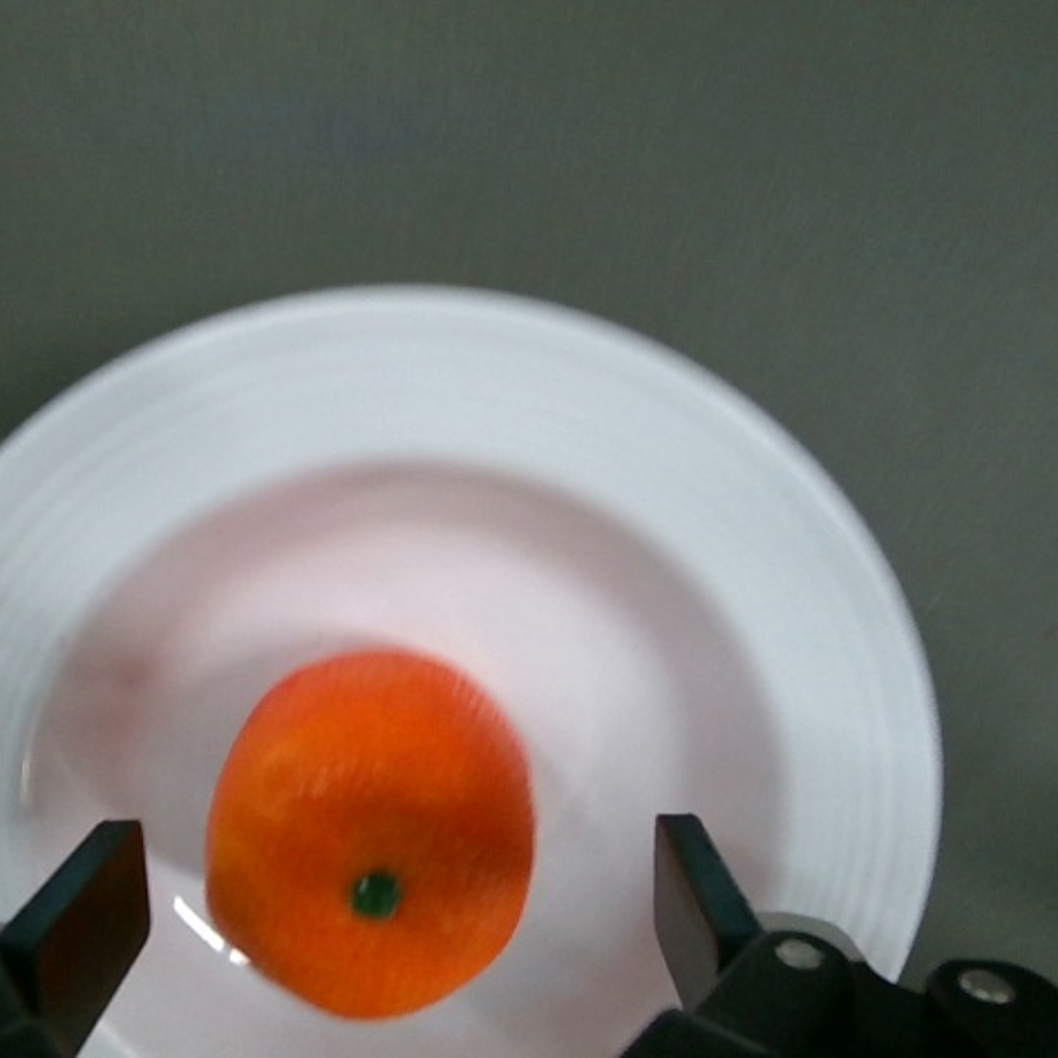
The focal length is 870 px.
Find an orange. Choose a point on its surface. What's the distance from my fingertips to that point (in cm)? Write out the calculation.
Where the fingertips would meet: at (404, 874), depth ~ 16.4 cm
Orange: at (376, 833), depth ~ 15.2 cm
Forward = object depth - fingertip depth = 15.2 - 16.4 = -1.2 cm
Right of the fingertips ~ -0.4 cm
Down from the fingertips ~ -1.2 cm
Total distance = sqrt(forward**2 + right**2 + down**2) = sqrt((-1.2)**2 + (-0.4)**2 + (-1.2)**2) = 1.7 cm
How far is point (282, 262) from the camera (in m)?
0.186
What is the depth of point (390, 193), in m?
0.185
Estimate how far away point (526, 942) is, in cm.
20.9
